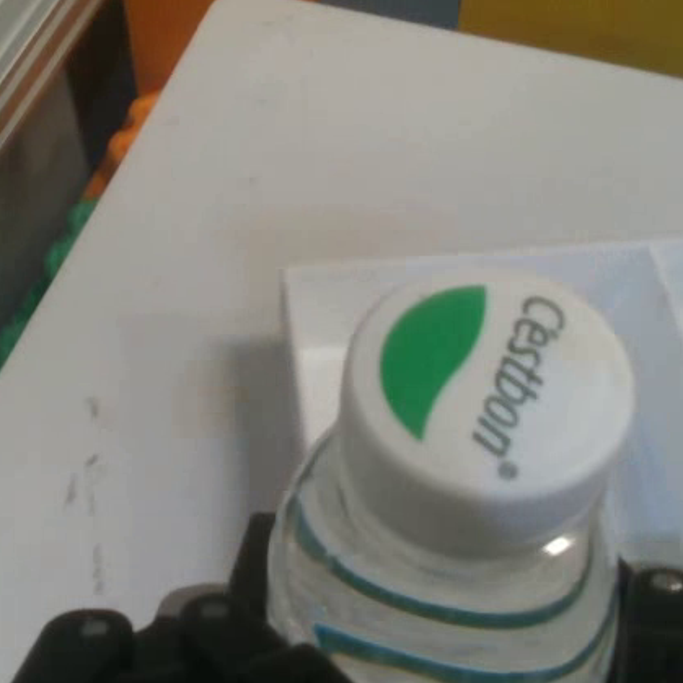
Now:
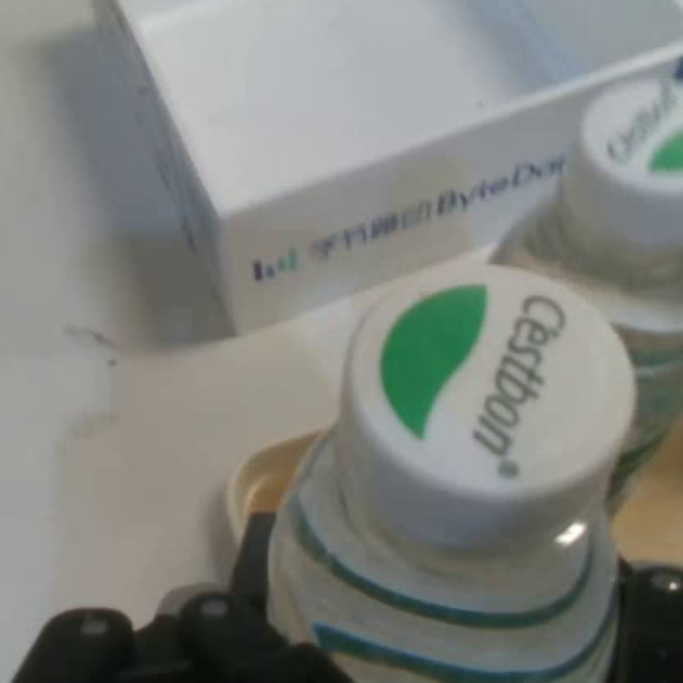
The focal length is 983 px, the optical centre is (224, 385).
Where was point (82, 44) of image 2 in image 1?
[265, 352]
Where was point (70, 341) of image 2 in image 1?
hidden
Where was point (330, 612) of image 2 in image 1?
moved
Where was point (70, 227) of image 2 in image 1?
[212, 524]
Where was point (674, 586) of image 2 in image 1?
on the gripper
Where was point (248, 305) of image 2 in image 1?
hidden
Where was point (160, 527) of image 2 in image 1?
out of view
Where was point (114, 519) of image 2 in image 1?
out of view
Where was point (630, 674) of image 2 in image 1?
on the gripper
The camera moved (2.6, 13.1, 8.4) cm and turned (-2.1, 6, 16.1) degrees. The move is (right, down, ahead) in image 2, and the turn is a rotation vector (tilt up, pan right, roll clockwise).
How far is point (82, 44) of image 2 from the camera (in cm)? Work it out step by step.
Match in image 1: (265, 352)
Lens distortion: small
Corrected for the turn = (265, 352) rotated by (2.1, -6, -16.1) degrees = (147, 321)
Shift in y = 321 - 44 = 277 px
Pixels from centre = 321 - 385 = -64 px
Depth = (focal length · move down - pixels from centre · move ahead) / shift = (983 · 13.1 - (-64) · 8.4) / 277 = (12877.3 - (-537.6)) / 277 = 13414.9 / 277 = 48.4 cm
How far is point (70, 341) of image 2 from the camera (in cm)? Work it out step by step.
Match in image 1: hidden, so can't triangulate
Estimated depth ≈ 40.4 cm
